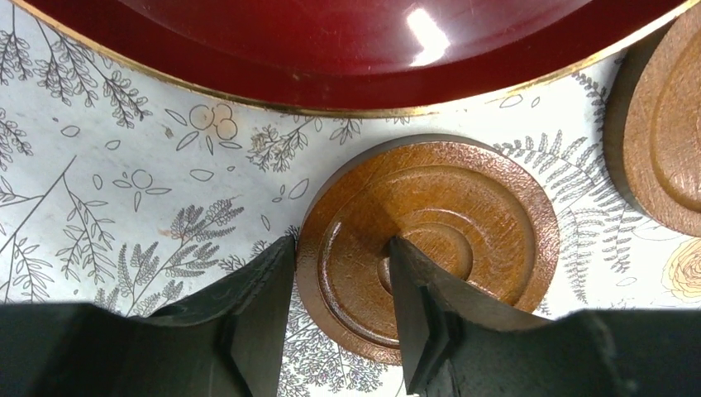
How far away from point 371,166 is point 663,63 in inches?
4.07

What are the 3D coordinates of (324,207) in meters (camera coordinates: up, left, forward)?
(-0.002, 0.011, 0.139)

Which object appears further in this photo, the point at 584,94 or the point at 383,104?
the point at 584,94

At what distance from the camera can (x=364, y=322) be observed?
0.524 feet

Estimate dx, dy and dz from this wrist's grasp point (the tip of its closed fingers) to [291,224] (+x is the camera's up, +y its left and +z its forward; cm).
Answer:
(0.9, 2.3, 0.1)

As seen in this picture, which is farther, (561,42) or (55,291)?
(55,291)

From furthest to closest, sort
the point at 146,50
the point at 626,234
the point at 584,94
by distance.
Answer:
the point at 626,234
the point at 584,94
the point at 146,50

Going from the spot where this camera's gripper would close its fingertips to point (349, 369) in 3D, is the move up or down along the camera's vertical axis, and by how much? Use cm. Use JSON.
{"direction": "down", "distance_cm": 6.9}

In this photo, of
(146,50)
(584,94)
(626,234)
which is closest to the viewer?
(146,50)

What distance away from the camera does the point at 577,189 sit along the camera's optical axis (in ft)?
0.48

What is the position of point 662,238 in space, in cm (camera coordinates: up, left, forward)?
(-1.6, -13.9, 15.7)

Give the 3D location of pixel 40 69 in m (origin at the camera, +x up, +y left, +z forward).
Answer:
(0.047, 0.109, 0.123)

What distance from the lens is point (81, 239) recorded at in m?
0.15

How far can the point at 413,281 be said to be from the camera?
0.10 meters

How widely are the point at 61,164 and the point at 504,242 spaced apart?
0.18 m

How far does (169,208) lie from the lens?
5.74 inches

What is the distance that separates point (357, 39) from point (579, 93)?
0.279ft

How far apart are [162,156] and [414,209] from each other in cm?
10.0

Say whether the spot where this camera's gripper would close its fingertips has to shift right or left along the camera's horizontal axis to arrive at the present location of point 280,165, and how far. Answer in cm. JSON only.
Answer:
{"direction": "left", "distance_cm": 2.6}

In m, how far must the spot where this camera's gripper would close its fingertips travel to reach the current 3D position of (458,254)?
0.05

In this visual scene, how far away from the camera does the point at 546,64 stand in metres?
0.11

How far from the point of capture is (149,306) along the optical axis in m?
0.17

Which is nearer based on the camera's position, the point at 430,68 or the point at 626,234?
the point at 430,68

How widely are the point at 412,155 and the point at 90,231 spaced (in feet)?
0.45

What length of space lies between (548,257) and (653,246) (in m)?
0.06

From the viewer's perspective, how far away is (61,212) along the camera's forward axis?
145mm

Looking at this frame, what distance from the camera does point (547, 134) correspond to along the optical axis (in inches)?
5.40
